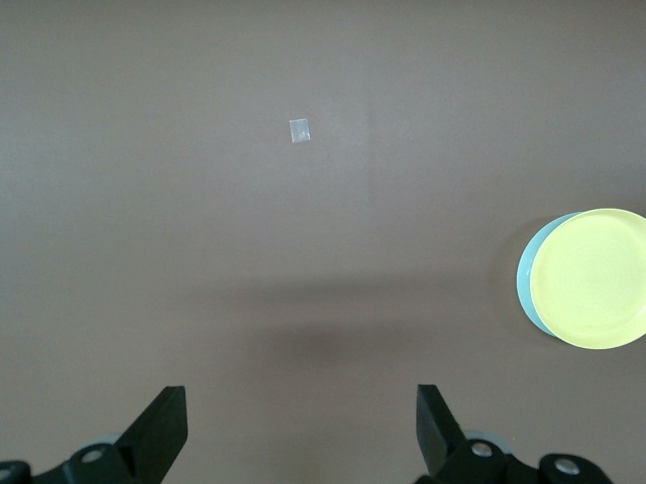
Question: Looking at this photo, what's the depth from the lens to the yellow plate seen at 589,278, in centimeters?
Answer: 52.1 centimeters

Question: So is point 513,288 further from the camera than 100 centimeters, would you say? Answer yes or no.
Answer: no

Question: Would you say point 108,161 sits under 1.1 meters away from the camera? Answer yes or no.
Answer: yes

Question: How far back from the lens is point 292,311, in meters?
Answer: 0.560 meters

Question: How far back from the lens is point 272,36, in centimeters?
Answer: 50.7 centimeters

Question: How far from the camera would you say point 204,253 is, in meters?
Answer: 0.551 meters

